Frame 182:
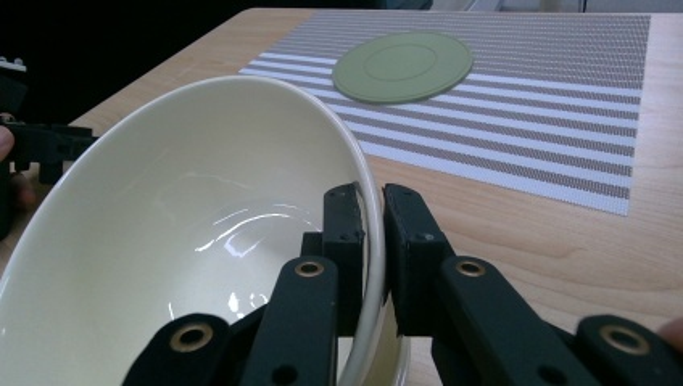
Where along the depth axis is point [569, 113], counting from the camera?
Approximately 300 mm
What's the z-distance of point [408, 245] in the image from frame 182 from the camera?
Approximately 74 mm
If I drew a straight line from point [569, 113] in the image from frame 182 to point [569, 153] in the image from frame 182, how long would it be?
Approximately 53 mm
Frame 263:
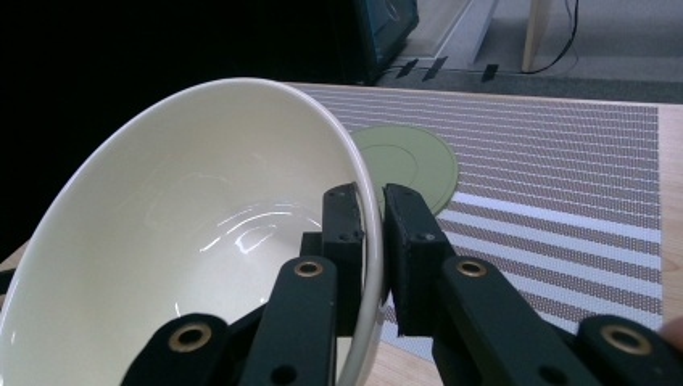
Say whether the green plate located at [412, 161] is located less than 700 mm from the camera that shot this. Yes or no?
Yes
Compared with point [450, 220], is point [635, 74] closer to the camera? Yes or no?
No
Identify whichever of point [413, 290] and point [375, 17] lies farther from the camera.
Point [375, 17]
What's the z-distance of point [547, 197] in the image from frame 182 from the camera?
Approximately 247 mm
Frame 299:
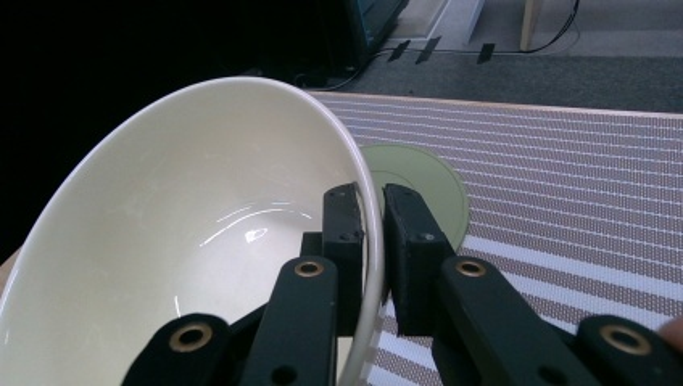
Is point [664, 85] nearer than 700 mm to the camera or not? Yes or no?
No
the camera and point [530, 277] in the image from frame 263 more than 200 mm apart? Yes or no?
Yes
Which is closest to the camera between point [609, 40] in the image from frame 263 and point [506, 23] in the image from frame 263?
Point [609, 40] in the image from frame 263
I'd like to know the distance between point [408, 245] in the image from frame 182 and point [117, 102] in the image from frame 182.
Approximately 568 mm
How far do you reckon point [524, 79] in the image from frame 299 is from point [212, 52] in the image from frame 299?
Approximately 1205 mm
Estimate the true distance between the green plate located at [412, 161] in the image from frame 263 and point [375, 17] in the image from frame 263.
Approximately 1468 mm
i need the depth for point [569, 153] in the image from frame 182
Approximately 270 mm
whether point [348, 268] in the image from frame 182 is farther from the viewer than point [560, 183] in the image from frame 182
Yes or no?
No
